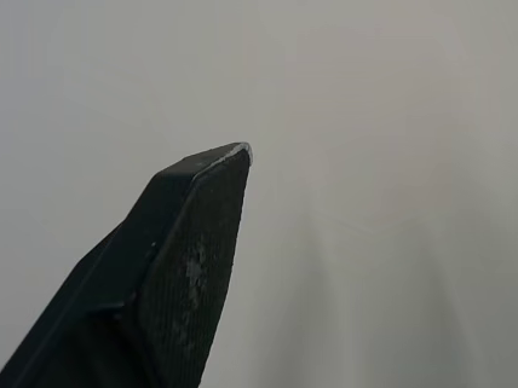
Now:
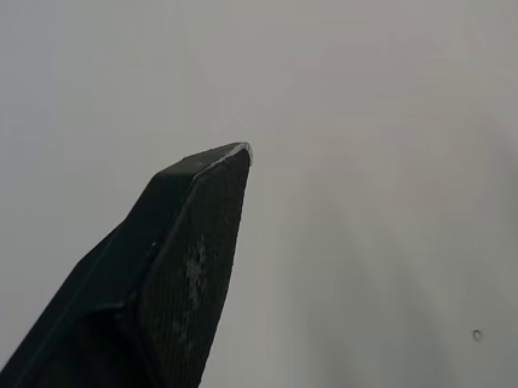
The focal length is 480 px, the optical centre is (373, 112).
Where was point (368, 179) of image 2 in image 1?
[376, 199]
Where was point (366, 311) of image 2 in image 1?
[348, 348]
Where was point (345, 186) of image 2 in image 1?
[349, 203]
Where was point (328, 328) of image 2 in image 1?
[301, 360]
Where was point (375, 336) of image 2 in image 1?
[354, 381]
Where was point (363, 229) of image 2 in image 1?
[361, 253]
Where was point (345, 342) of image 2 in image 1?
[317, 381]
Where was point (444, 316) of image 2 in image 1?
[438, 371]
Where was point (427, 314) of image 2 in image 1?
[419, 366]
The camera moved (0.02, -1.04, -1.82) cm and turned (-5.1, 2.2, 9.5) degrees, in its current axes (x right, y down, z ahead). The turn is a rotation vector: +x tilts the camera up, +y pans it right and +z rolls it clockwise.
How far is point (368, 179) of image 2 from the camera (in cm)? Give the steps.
Match in image 1: (376, 199)
Lens distortion: small
Without the rotation = (376, 199) rotated by (5.1, -2.2, -9.5) degrees = (368, 155)
Disparity in y = 155 - 179 = -24 px
Pixels from centre = 155 - 112 = 43 px
Depth = (focal length · move down - pixels from centre · move ahead) / disparity = (480 · (-1.04) - 43 · (-1.82)) / (-24) = (-499.2 - (-78.26)) / (-24) = -420.94 / (-24) = 17.5 cm
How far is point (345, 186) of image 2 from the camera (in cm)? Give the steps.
Match in image 1: (349, 203)
Lens distortion: small
Without the rotation = (349, 203) rotated by (5.1, -2.2, -9.5) degrees = (343, 164)
Disparity in y = 164 - 186 = -22 px
Pixels from centre = 164 - 112 = 52 px
Depth = (focal length · move down - pixels from centre · move ahead) / disparity = (480 · (-1.04) - 52 · (-1.82)) / (-22) = (-499.2 - (-94.64)) / (-22) = -404.56 / (-22) = 18.4 cm
